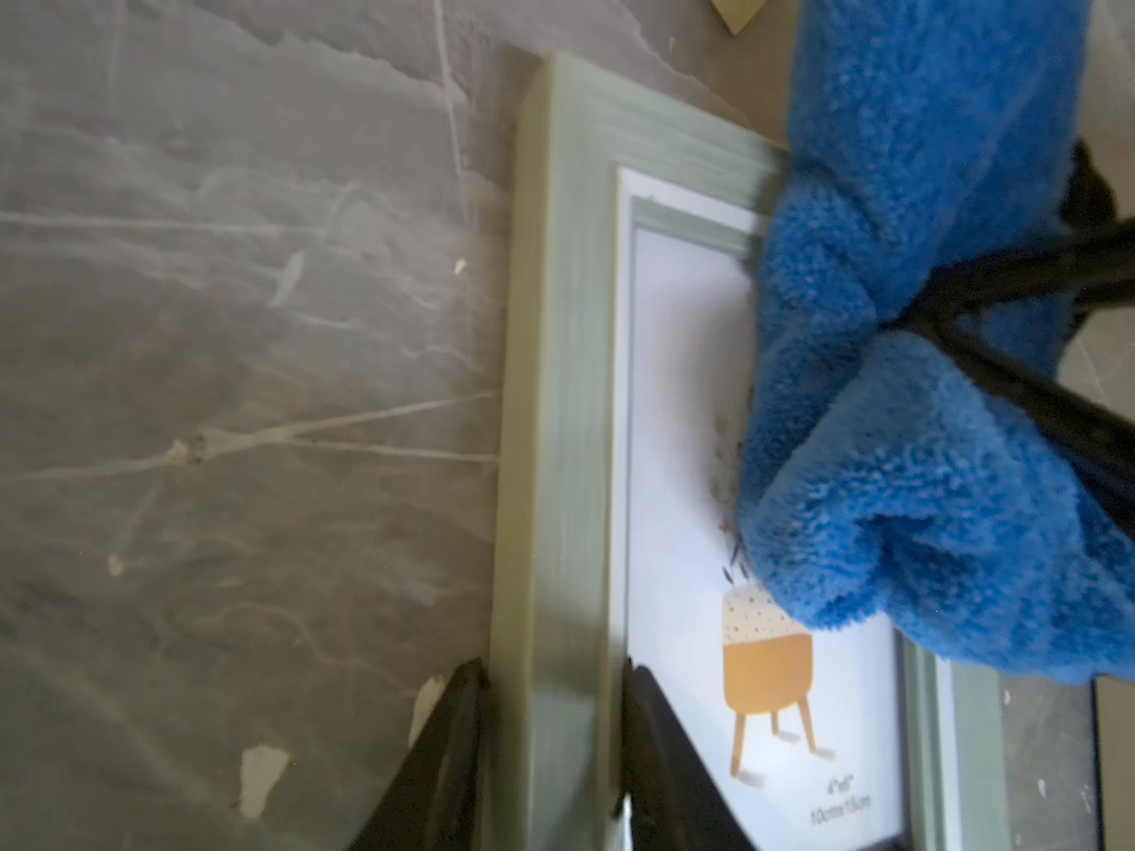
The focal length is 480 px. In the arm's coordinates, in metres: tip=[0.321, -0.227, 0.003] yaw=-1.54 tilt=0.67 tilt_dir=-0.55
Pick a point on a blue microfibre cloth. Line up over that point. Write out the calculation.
Blue microfibre cloth: pixel (915, 509)
Going straight down, the gripper lands at: (538, 694)
Error right in the picture ≈ 0.055 m
Error up in the picture ≈ 0.034 m
Picture right, in the arm's axes = (cos(yaw), sin(yaw)) = (cos(-1.54), sin(-1.54)) = (0.031, -1.000)
Picture up, in the arm's axes = (-sin(yaw), cos(yaw)) = (1.000, 0.031)
Move = error right × picture right + error up × picture up = 0.055 × (0.031, -1.000) + 0.034 × (1.000, 0.031) = (0.036, -0.054) m
New position = tip + move = (0.321, -0.227) + (0.036, -0.054) = (0.357, -0.281) m
Distance to move = √(0.036² + (-0.054)²) = 0.065 m
Lined up already (within 0.02 m)? 0.065 ≥ 0.02, so no
